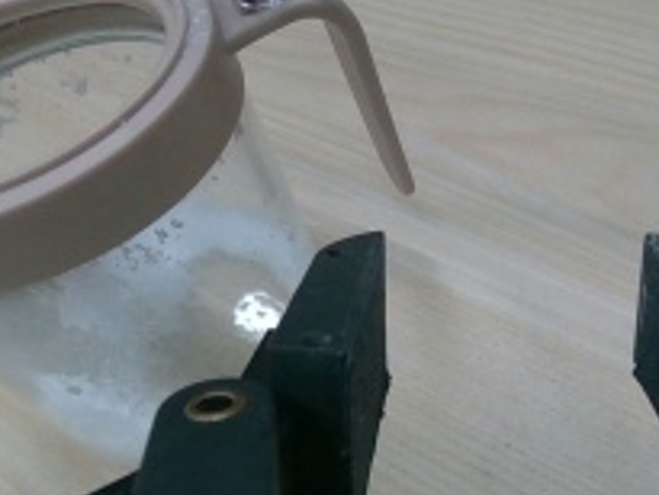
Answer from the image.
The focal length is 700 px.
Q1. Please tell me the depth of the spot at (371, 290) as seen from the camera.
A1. It's 3.5 inches away.

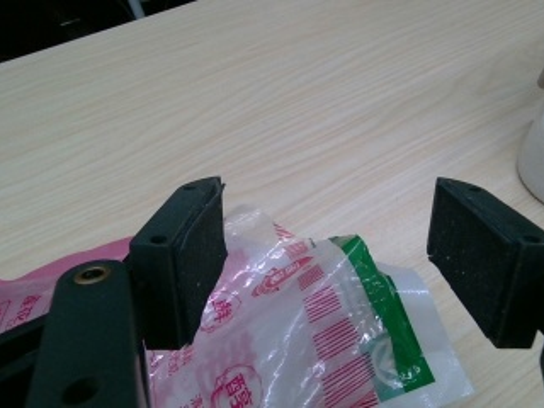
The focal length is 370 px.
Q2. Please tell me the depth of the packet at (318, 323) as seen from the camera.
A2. It's 5.0 inches away.

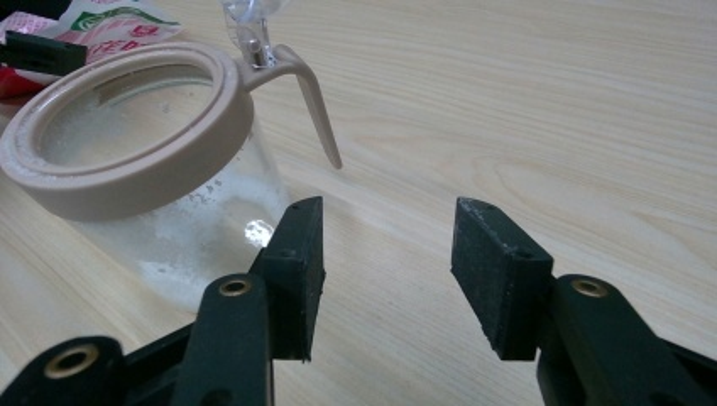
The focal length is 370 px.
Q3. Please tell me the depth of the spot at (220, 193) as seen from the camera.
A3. It's 5.0 inches away.

